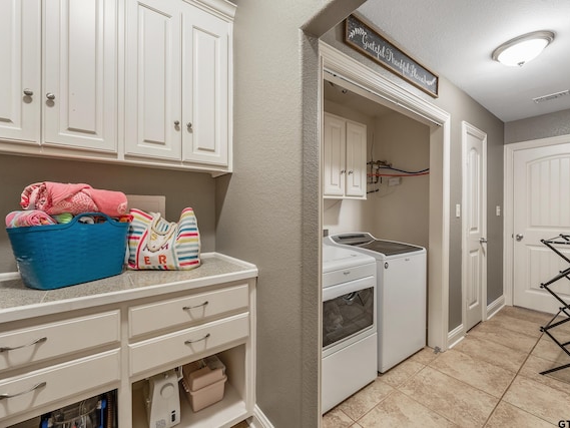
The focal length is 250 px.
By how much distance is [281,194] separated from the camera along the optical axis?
3.86 feet

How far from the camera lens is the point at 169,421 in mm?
1174

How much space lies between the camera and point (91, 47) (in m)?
1.12

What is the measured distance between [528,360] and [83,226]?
10.8 ft

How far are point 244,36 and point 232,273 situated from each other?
133 centimetres

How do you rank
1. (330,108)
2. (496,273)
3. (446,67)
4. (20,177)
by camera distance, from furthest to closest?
1. (496,273)
2. (330,108)
3. (446,67)
4. (20,177)

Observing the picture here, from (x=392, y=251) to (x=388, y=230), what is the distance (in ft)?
3.36

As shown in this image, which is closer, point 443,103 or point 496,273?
point 443,103

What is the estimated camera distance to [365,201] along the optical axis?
3069 mm

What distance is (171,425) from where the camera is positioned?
1.18 metres

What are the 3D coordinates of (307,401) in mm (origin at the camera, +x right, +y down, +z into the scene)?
(96, 828, 1102)

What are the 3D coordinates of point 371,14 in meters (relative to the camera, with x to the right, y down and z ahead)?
(0.52, -1.21, 1.53)

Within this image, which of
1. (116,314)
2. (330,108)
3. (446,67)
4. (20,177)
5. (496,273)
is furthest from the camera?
(496,273)

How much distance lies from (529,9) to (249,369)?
261 cm

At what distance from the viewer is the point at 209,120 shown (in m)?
1.47

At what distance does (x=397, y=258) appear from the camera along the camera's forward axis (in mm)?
1979

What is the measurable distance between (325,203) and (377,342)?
1.34 m

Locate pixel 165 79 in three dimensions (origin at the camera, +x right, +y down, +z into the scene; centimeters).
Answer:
(-64, -72, 132)

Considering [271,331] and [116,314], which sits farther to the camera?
[271,331]

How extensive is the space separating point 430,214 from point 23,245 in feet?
9.03

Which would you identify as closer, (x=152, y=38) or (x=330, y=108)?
(x=152, y=38)

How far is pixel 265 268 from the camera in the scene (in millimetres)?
1290

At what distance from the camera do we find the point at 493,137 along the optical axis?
3.11 meters
